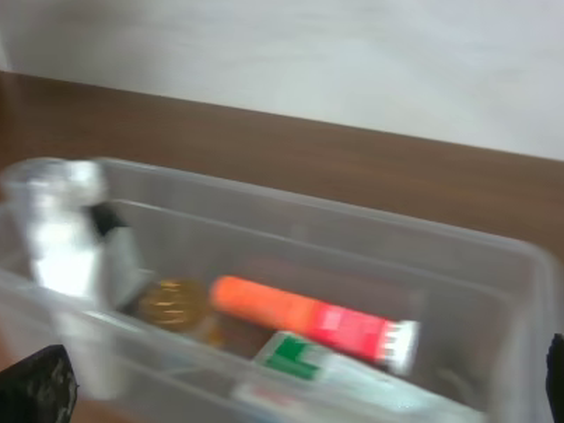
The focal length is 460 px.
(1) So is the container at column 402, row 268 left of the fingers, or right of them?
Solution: Right.
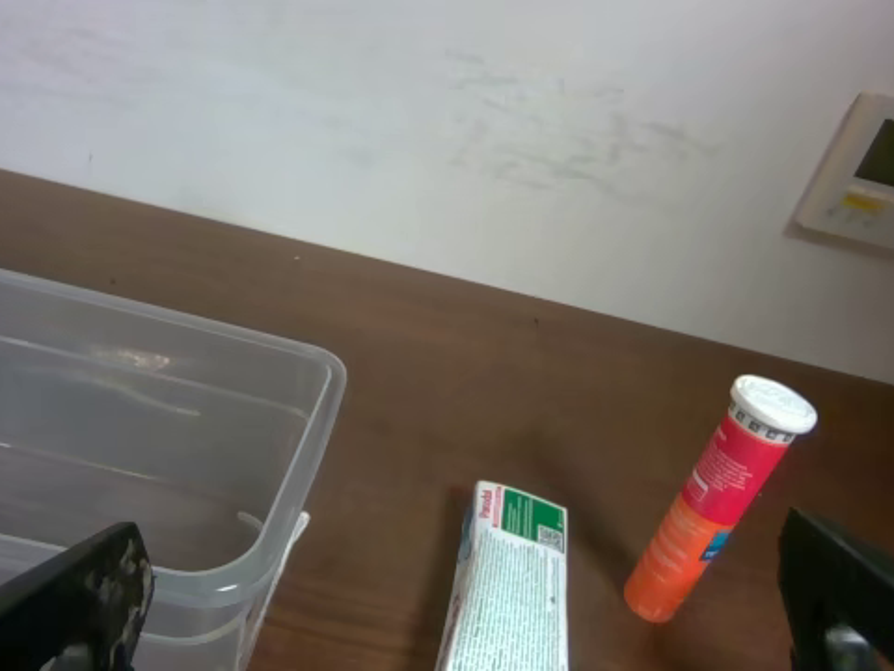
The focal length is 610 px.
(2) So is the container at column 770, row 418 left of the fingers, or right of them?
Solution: Right.
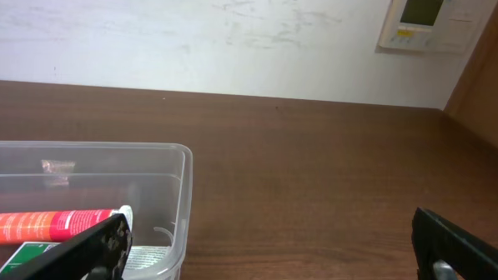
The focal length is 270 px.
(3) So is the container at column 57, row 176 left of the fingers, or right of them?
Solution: Left.
